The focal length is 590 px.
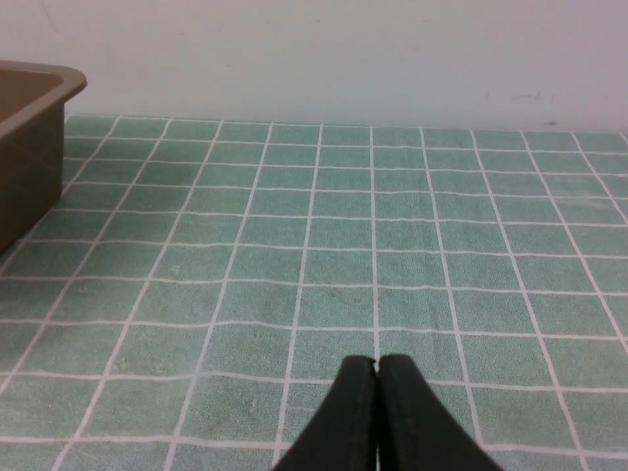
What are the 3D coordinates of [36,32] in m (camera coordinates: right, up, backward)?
(-0.248, 0.182, -0.559)

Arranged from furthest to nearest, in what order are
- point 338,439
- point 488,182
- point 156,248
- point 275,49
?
1. point 275,49
2. point 488,182
3. point 156,248
4. point 338,439

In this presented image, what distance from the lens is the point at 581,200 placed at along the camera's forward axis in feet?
1.504

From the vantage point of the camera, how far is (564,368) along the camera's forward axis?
0.316 metres

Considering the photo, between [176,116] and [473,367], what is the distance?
405 mm

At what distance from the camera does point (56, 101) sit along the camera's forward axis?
39.6 centimetres

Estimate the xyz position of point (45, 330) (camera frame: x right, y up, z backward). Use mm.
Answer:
(-152, -54, -351)

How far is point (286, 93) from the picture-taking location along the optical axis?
575 mm

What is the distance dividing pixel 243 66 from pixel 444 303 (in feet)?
1.043

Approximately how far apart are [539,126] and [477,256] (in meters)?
0.237

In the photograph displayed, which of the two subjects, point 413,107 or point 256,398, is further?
point 413,107

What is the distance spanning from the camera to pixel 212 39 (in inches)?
21.63

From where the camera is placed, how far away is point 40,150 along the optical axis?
1.327ft

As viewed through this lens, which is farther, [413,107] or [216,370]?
[413,107]

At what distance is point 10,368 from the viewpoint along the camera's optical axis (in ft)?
1.072

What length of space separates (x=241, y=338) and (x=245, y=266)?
0.069 meters

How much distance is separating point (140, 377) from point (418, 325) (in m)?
0.156

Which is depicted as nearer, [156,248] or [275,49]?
[156,248]

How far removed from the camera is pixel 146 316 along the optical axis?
1.178 ft

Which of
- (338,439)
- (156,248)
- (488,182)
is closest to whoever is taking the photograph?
(338,439)

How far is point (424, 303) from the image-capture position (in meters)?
0.363

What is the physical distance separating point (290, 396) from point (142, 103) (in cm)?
38.9

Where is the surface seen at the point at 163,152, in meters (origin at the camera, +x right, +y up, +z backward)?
(-0.131, 0.073, -0.536)
